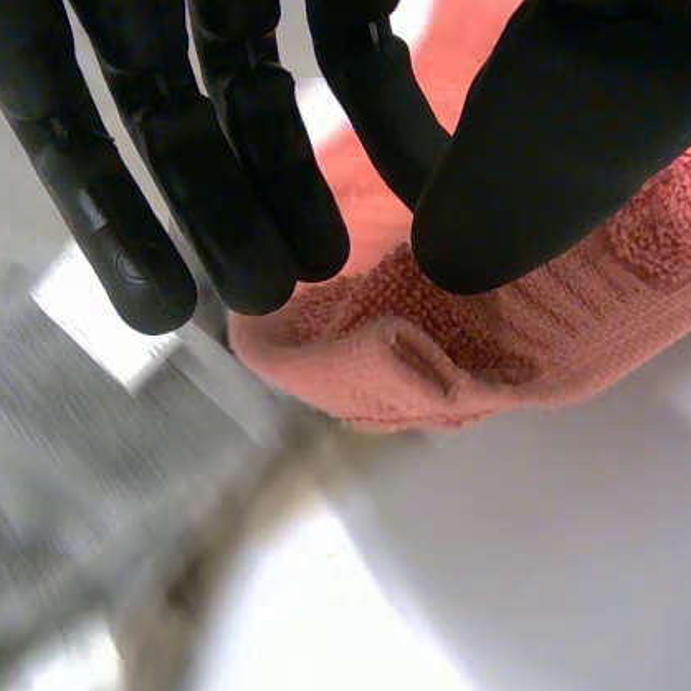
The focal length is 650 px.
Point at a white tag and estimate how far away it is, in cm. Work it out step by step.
Position in the image: (71, 298)
Edge pixels: (48, 271), (158, 366)
Size in the image = sqrt((158 - 48)**2 + (366 - 271)**2) = 145 px
Actual size ~ 5.5 cm
Distance = focal length * actual size / size in the image = 650 * 5.5 / 145 = 24.7 cm
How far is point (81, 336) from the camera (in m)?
0.23
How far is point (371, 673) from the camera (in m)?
0.19
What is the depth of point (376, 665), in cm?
18.8
